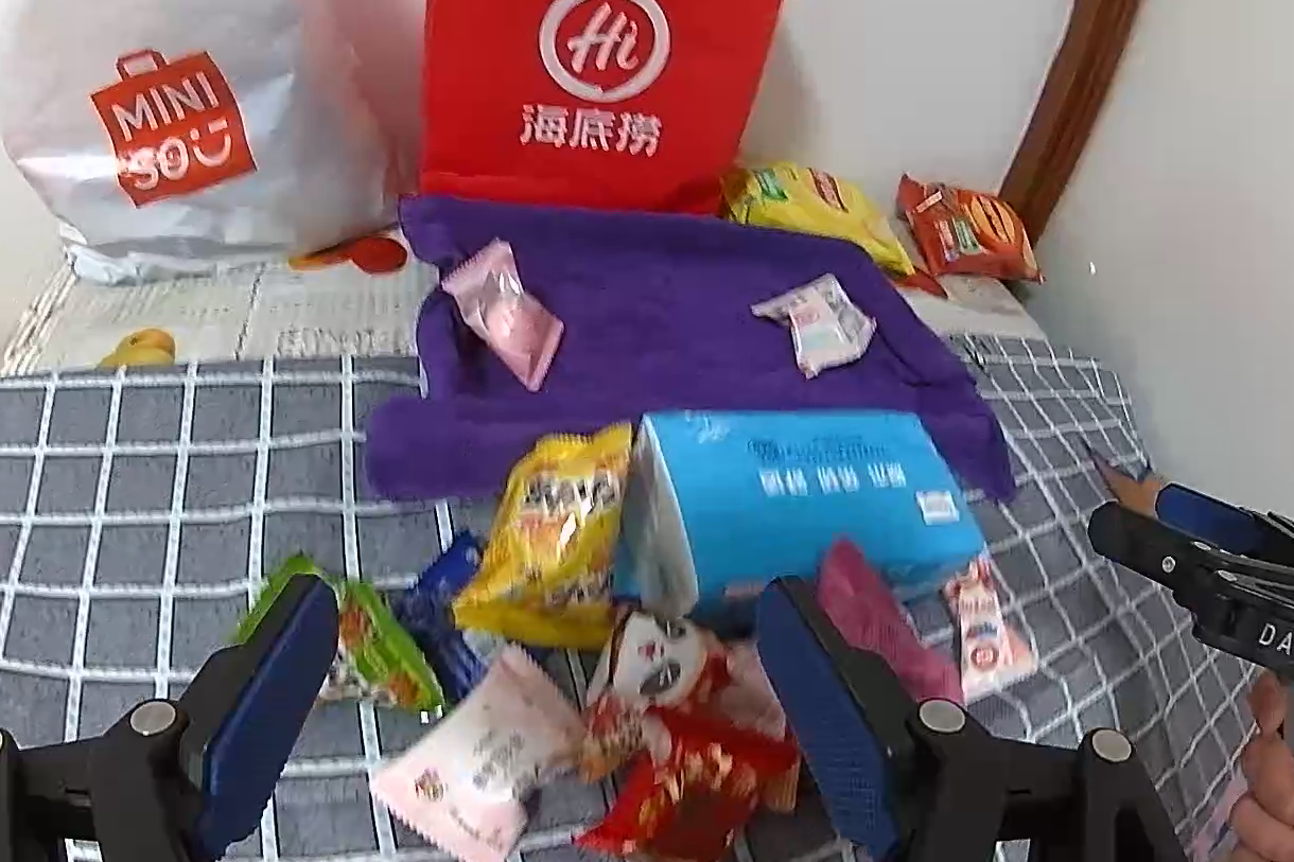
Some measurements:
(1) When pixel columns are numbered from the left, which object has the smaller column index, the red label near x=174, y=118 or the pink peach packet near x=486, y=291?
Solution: the red label
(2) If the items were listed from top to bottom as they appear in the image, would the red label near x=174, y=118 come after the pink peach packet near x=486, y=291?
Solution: no
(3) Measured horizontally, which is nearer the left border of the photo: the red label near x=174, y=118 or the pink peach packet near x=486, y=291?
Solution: the red label
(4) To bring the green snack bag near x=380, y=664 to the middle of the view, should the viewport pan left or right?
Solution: left
